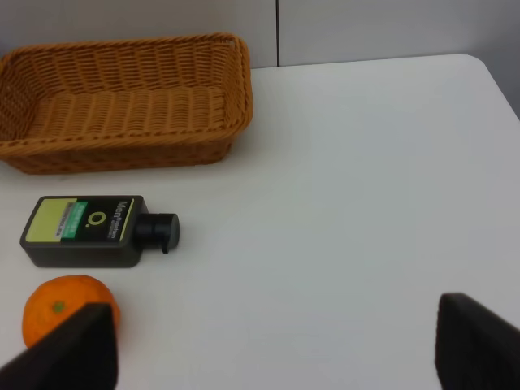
does the gripper need to shift right to line up with the tan basket at (123, 149)
(Y/N)
Answer:
N.
Lateral offset, tool tip to the dark bottle at (85, 231)? Answer in m.
Answer:
left: 0.155
How far forward until the jaws are level with the dark bottle at (85, 231)? Answer in m. Number only.
Answer:
0.286
